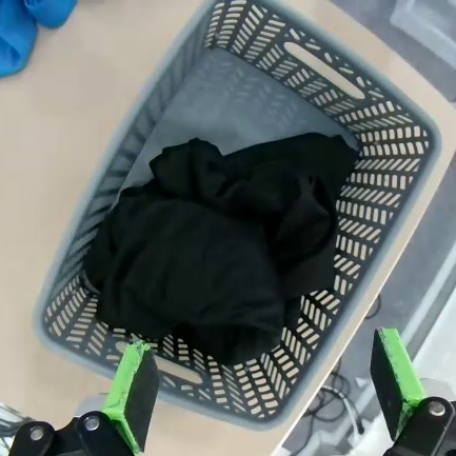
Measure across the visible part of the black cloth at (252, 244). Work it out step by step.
True span ≈ 19.0 cm
Opposite edges: (107, 217), (333, 260)
Span in the image = √((333 − 107)² + (260 − 217)²) = 230 px
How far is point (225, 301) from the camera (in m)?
0.255
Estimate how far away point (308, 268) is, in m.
0.310
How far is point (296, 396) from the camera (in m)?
0.314
